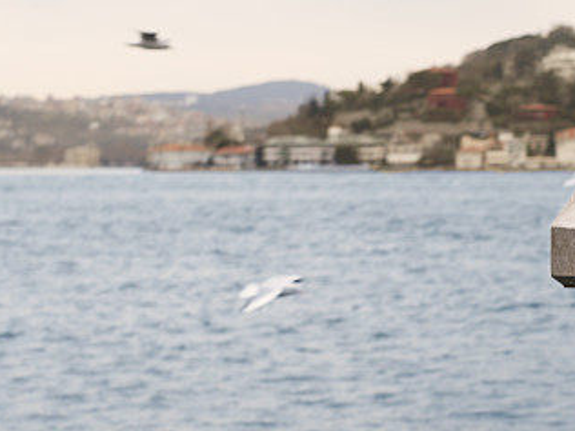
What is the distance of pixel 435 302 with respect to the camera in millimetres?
49713

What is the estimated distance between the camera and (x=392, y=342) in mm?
38898

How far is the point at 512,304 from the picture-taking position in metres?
48.4

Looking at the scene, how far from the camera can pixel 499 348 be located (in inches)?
1444

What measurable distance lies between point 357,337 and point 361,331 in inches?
51.8

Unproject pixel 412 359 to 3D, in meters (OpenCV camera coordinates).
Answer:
(2.83, 3.28, 35.07)

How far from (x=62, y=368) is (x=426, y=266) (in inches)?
1304

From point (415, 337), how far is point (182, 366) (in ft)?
24.8

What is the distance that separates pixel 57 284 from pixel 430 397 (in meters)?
34.9

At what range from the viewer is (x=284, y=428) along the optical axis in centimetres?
2552

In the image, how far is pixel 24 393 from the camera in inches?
1225

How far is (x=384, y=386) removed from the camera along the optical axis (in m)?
30.5

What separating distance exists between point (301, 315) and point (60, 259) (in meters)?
30.6

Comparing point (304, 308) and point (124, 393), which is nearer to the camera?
point (124, 393)

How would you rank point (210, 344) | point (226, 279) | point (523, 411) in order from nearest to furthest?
point (523, 411) < point (210, 344) < point (226, 279)

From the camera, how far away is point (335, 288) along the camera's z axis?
5666cm

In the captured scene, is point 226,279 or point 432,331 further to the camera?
point 226,279

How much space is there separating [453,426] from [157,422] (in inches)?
203

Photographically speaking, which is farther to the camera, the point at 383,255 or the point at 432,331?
the point at 383,255

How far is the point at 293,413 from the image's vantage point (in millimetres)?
27248

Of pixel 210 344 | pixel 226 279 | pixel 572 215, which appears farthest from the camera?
pixel 226 279

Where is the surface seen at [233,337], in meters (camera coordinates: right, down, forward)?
(-1.42, 3.26, 41.59)

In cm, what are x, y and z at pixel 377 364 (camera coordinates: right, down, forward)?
(200, 333, 3440)
